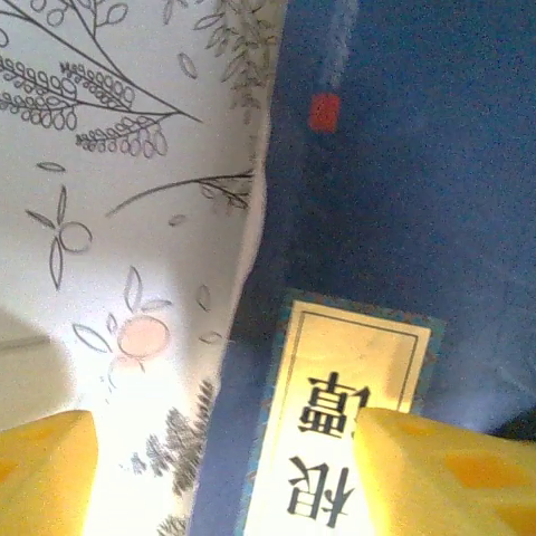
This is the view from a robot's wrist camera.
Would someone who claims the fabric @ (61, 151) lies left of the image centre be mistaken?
no
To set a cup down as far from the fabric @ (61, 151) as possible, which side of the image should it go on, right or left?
right
